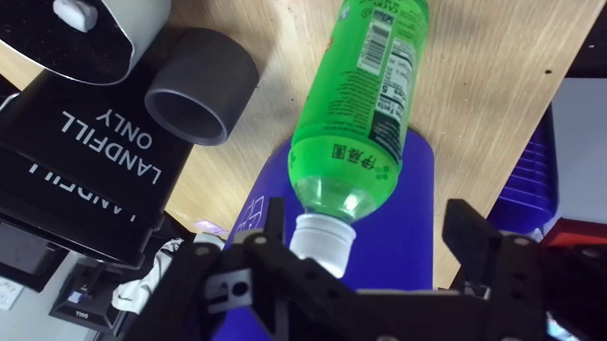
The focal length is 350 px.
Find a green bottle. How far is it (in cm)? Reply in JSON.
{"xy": [348, 138], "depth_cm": 17.9}
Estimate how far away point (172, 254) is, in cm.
220.7
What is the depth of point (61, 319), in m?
2.50
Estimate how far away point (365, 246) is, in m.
0.28
